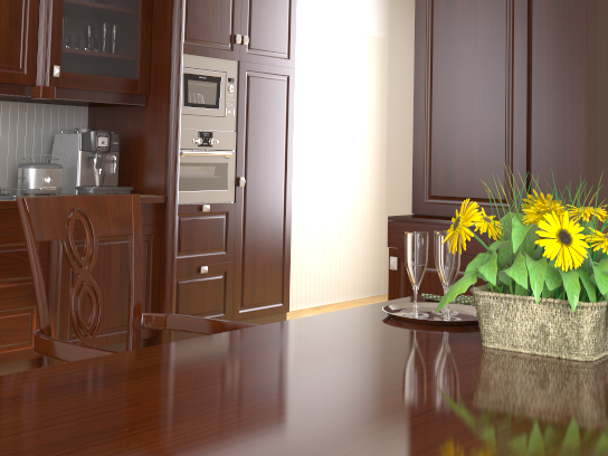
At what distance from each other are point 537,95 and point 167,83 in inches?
75.3

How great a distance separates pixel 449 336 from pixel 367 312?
0.25 metres

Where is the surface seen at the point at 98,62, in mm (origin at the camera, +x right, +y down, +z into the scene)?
(-979, -786, 4638)

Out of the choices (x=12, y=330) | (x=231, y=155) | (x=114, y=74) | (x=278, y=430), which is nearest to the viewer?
(x=278, y=430)

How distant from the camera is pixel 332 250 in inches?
280

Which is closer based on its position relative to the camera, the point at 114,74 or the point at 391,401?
the point at 391,401

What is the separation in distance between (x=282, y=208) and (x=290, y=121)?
50 centimetres

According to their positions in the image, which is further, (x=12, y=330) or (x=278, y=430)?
(x=12, y=330)

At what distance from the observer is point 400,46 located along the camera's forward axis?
7.71m

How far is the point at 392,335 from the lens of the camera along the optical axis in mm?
1606

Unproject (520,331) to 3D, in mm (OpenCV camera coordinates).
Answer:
(317, 148, 1499)

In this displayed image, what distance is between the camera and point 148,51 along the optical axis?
4883 mm

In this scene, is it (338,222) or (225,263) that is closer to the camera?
(225,263)

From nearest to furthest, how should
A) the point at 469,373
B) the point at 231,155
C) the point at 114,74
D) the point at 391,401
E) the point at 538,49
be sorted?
the point at 391,401
the point at 469,373
the point at 538,49
the point at 114,74
the point at 231,155

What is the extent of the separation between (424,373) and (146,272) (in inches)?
143

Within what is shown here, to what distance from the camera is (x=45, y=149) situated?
499 cm

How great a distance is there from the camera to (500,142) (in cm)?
386

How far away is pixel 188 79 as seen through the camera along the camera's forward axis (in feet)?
16.3

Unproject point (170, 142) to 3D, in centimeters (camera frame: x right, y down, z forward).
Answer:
(-65, -42, 483)

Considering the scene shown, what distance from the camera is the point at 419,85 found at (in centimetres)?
406

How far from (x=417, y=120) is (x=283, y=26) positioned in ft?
5.73

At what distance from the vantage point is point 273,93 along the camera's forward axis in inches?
218

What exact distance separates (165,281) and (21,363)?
83 centimetres
